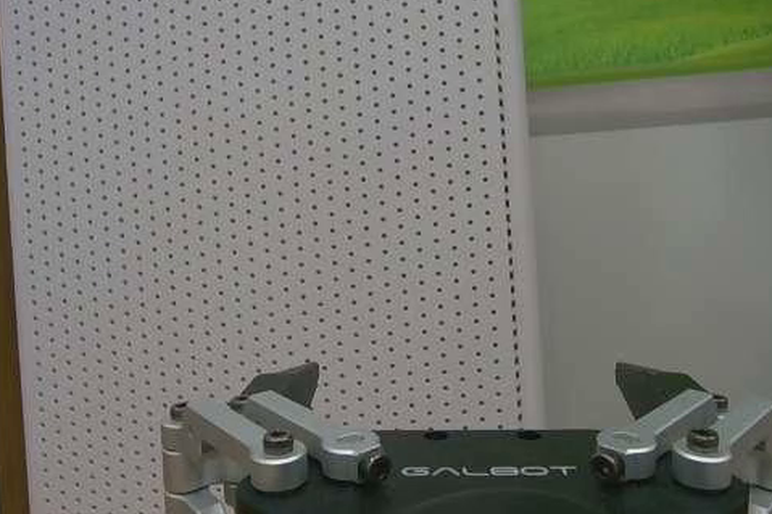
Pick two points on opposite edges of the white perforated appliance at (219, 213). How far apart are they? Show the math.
Actual size ≈ 53.0 cm
Edges: (12, 226), (525, 194)
Size in pixels = sqrt((525 - 12)^2 + (226 - 194)^2) = 514 px
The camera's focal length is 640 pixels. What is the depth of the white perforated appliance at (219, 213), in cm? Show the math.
Distance = focal length * actual size / size in pixels = 640 * 53.0 / 514 = 66.0 cm
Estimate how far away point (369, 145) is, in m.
0.62
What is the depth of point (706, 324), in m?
1.09
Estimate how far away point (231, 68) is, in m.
0.63
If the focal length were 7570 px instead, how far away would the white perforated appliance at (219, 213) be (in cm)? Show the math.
Distance = focal length * actual size / size in pixels = 7570 * 53.0 / 514 = 780.6 cm
